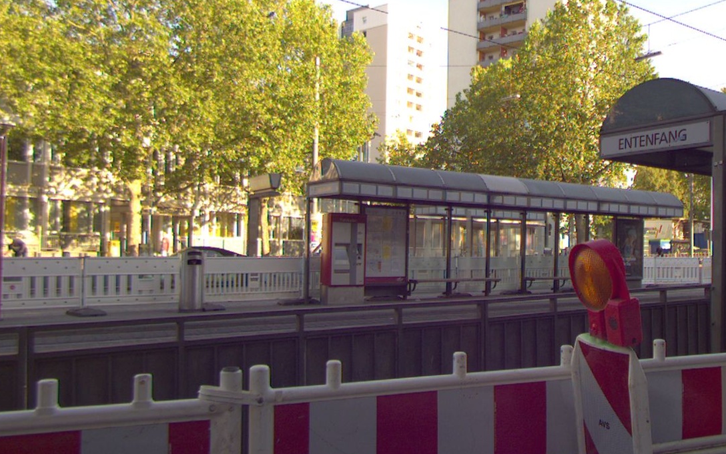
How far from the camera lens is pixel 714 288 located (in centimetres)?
617

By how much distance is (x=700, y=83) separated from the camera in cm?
667

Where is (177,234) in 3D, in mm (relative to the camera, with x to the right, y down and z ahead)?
(-12518, 475, 47471)

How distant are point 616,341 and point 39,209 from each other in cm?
4018

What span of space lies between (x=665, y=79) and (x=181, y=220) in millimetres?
46873

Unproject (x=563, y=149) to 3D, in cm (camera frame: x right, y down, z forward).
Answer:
(1298, -485, 4120)

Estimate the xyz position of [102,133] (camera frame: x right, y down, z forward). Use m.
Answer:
(-12.84, -4.52, 35.14)

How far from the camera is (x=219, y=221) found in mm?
53413

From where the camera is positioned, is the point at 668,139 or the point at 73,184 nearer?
the point at 668,139

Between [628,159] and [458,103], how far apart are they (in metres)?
49.3

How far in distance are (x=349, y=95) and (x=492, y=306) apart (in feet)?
94.4

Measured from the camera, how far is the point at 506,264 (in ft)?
60.4

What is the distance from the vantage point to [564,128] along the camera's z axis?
4129 cm

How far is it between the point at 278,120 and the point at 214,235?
17428 mm

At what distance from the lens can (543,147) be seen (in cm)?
4202

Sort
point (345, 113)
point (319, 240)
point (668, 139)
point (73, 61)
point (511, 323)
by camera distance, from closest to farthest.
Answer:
point (668, 139) → point (511, 323) → point (319, 240) → point (73, 61) → point (345, 113)

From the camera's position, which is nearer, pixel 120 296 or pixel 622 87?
pixel 622 87

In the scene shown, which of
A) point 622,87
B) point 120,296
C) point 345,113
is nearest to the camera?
point 622,87

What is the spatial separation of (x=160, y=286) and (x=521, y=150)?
39.1 m

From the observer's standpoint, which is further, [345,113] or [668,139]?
[345,113]

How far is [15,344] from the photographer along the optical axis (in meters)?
9.66

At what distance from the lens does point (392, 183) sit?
46.8 feet

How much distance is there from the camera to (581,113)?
4277cm
